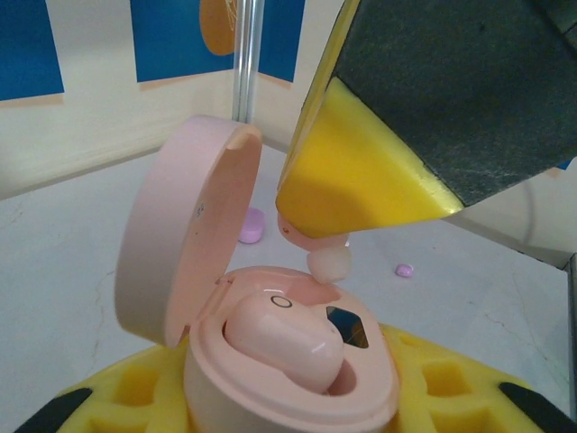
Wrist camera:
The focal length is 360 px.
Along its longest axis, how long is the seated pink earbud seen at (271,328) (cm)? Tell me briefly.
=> About 2.0 centimeters, I think.
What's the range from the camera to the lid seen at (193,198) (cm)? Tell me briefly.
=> About 4.5 centimeters.
